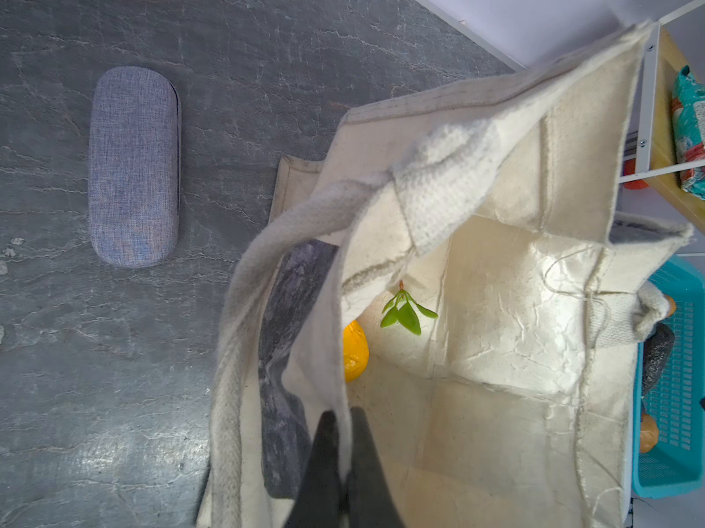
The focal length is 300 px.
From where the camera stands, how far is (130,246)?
22.8 cm

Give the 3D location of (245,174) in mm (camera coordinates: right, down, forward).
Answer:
(-113, -88, 305)

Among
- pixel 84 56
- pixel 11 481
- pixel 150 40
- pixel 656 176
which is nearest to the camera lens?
pixel 11 481

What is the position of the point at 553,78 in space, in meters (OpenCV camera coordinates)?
(0.061, -0.053, 0.093)

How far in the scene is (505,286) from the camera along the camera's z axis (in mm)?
260

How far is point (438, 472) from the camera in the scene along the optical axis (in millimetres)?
278

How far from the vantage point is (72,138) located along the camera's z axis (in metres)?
0.238

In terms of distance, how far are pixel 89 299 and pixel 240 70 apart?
254 millimetres

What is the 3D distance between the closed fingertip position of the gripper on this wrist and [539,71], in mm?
125

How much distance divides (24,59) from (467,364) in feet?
1.514

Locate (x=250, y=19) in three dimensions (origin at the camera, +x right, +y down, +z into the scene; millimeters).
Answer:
(-112, -250, 314)

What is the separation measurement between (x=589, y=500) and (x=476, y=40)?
57.0 centimetres

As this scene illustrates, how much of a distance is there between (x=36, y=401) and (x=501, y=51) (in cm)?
74.7

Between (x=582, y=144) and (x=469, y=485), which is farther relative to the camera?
(x=469, y=485)

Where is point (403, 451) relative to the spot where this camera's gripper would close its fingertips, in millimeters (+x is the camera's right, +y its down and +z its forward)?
(56, 123, 205)

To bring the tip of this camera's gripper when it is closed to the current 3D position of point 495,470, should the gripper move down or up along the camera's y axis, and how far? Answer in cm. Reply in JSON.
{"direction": "down", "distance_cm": 11.3}

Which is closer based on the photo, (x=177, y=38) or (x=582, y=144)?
(x=582, y=144)

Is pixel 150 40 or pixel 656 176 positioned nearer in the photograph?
pixel 150 40

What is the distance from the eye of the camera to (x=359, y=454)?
7.4 centimetres

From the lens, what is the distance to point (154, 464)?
258 millimetres

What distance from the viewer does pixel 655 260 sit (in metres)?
0.188

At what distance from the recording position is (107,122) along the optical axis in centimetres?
22.8

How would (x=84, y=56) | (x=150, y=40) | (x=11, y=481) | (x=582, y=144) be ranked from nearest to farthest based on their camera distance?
1. (x=582, y=144)
2. (x=11, y=481)
3. (x=84, y=56)
4. (x=150, y=40)

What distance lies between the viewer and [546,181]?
140 millimetres

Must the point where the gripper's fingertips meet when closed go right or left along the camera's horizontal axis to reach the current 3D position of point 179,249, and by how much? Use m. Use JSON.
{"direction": "left", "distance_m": 0.159}

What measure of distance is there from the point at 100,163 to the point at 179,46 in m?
0.139

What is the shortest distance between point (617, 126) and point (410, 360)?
25.7 centimetres
